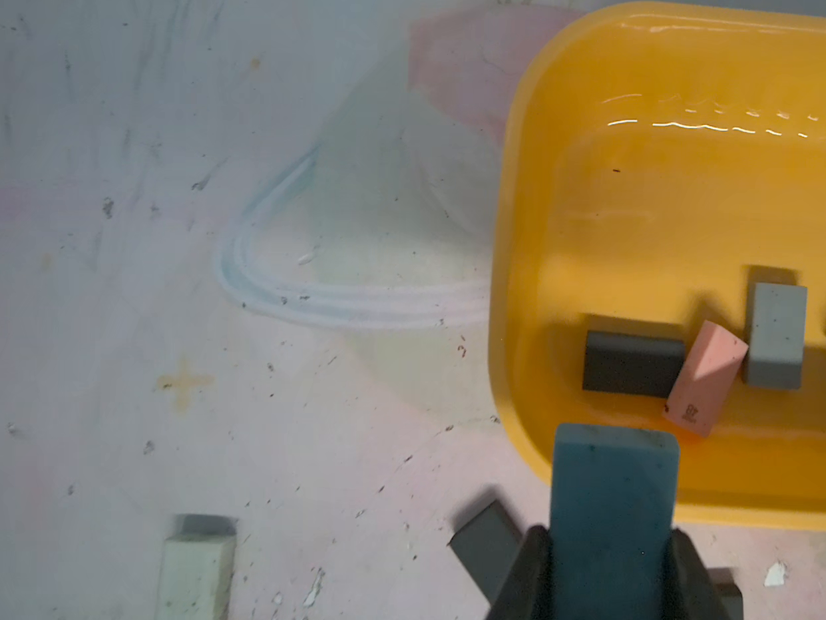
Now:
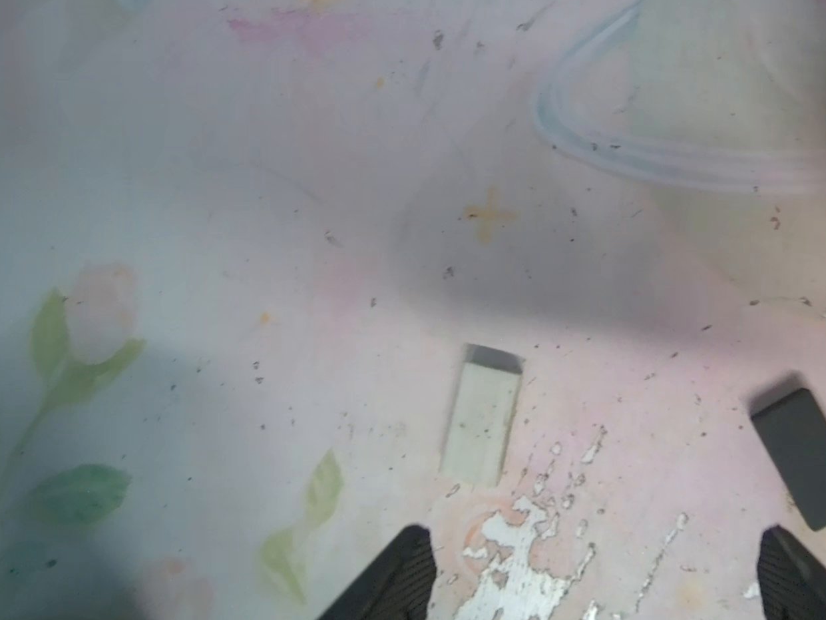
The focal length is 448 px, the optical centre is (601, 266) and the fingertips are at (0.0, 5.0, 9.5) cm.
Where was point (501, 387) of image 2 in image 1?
[205, 558]
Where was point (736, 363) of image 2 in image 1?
[438, 486]
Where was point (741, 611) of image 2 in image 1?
out of view
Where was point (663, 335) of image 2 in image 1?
[369, 473]
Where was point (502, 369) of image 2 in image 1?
[209, 537]
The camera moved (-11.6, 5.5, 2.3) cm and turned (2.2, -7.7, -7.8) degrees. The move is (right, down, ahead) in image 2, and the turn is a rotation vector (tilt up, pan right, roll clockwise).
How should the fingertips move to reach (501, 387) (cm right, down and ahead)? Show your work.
Same point in image 1: (205, 558)
Lens distortion: small
Without the rotation = (205, 558) rotated by (-2.2, 7.7, 7.8) degrees = (262, 502)
Parallax in x = 262 - 501 = -239 px
Pixels from centre = 262 - 601 = -339 px
Depth = (focal length × move right - pixels from centre × move ahead) / parallax = (448 × (-11.6) - (-339) × 2.3) / (-239) = (-5196.8 - (-779.7)) / (-239) = -4417.1 / (-239) = 18.5 cm
Right of the camera ≈ -4.1 cm
Down from the camera ≈ 4.6 cm
From the fingertips = (right, down, depth) - fingertips = (-4.1, 4.6, 18.5) - (0.0, 5.0, 9.5) = (-4.1, -0.4, 9.0) cm
Would closing now pinch that exact spot? no
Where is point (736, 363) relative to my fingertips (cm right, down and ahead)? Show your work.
Same point in image 1: (438, 486)
Lens distortion: small
Without the rotation = (438, 486) rotated by (-2.2, 7.7, 7.8) degrees = (473, 478)
Parallax in x = 473 - 736 = -263 px
Pixels from centre = 473 - 601 = -128 px
Depth = (focal length × move right - pixels from centre × move ahead) / parallax = (448 × (-11.6) - (-128) × 2.3) / (-263) = (-5196.8 - (-294.4)) / (-263) = -4902.4 / (-263) = 18.6 cm
Right of the camera ≈ 5.7 cm
Down from the camera ≈ 3.8 cm
From the fingertips = (right, down, depth) - fingertips = (5.7, 3.8, 18.6) - (0.0, 5.0, 9.5) = (5.7, -1.2, 9.1) cm
Would closing now pinch that exact spot? no
